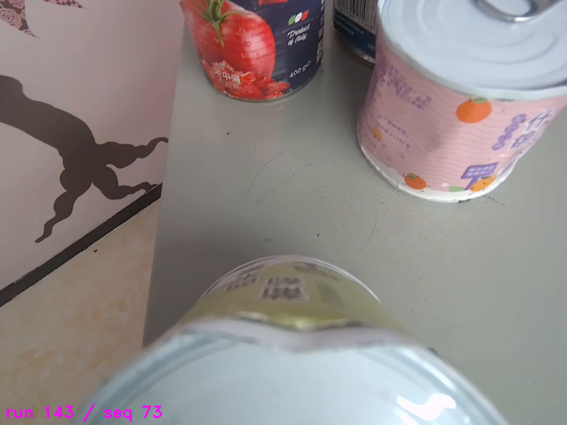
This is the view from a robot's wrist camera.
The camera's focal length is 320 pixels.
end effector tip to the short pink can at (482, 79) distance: 0.101 metres.
